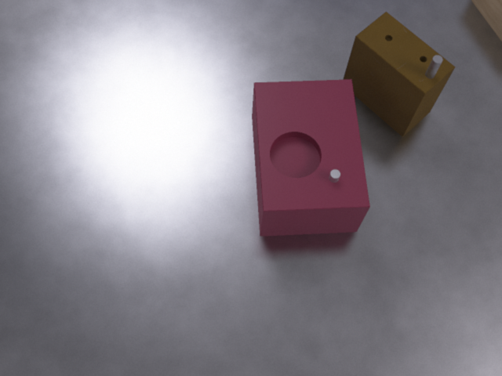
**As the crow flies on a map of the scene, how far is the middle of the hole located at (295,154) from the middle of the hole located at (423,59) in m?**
0.13 metres

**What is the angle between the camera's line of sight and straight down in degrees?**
24°

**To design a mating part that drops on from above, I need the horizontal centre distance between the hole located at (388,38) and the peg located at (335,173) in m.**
0.13 metres

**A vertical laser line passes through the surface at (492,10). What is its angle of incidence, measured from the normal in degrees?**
90°

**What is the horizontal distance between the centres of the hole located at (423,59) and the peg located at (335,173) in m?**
0.13 metres

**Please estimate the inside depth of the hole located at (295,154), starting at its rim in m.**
0.01 metres

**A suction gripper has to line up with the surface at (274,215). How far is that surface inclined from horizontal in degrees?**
90°

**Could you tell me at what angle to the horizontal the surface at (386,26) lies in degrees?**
0°

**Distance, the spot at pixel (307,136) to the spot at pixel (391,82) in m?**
0.09 metres

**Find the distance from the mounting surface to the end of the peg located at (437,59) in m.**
0.02 metres

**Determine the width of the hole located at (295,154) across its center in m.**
0.04 metres

